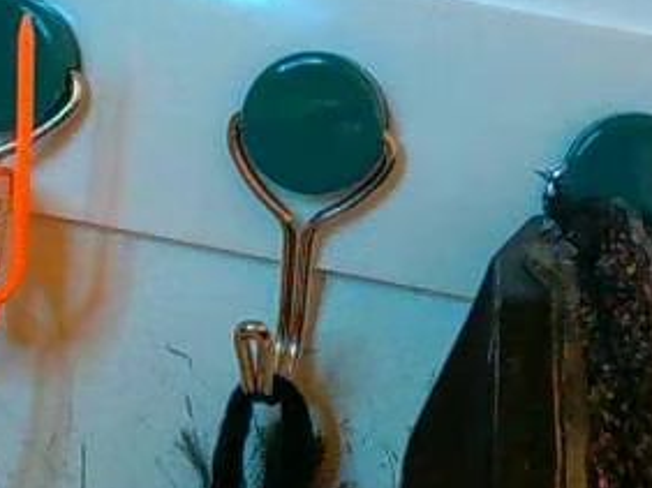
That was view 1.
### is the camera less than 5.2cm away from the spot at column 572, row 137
No.

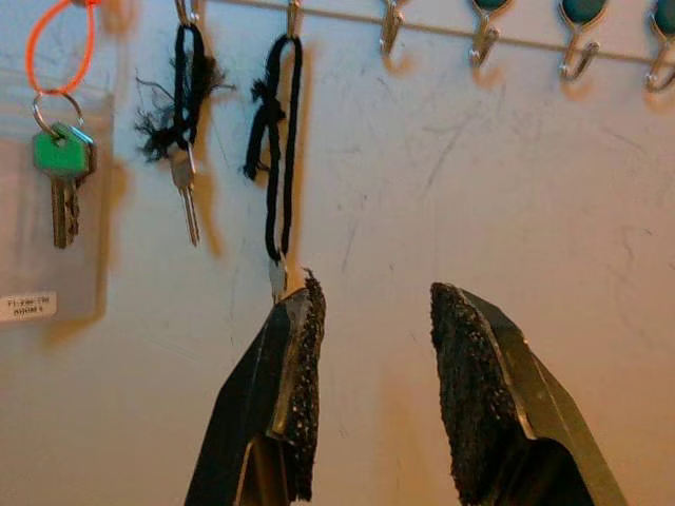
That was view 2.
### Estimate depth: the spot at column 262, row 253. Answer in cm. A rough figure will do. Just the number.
19

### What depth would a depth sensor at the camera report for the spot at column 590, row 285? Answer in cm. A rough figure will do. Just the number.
20

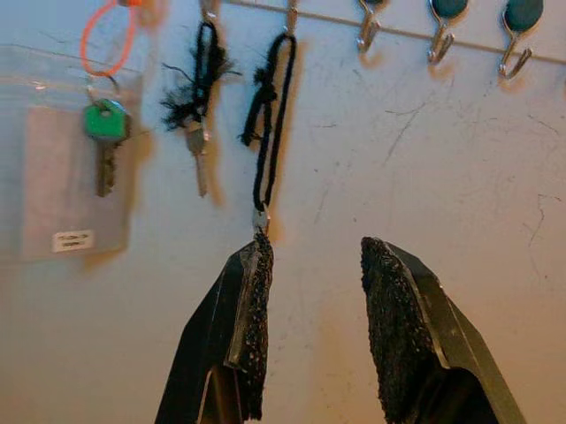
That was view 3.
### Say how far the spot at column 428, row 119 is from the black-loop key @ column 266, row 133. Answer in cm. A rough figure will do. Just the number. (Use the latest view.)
9

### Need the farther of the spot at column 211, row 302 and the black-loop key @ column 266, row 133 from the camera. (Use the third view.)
black-loop key @ column 266, row 133

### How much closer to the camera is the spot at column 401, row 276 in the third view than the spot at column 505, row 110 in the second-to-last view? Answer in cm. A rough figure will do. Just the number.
11

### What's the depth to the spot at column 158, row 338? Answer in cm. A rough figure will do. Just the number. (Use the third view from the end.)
13

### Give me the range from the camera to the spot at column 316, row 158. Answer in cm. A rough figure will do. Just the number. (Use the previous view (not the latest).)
19

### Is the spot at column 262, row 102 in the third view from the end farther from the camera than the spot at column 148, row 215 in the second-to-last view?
No.

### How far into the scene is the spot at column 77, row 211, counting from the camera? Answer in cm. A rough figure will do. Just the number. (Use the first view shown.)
13

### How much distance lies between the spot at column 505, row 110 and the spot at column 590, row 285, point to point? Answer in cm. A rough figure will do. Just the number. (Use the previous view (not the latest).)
9

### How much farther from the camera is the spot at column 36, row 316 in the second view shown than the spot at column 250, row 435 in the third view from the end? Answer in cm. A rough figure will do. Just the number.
5

